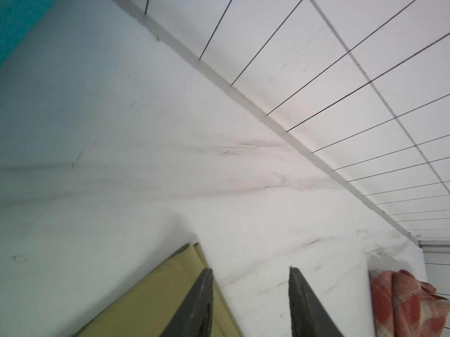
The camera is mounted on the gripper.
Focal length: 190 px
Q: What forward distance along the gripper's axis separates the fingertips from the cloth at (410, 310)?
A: roughly 13.2 centimeters
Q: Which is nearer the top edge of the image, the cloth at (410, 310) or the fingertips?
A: the fingertips
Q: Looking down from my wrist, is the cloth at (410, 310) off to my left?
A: no
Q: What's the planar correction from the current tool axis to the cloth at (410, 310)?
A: right by 29.7 centimeters, down by 27.8 centimeters
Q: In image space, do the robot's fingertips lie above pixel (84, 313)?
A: yes
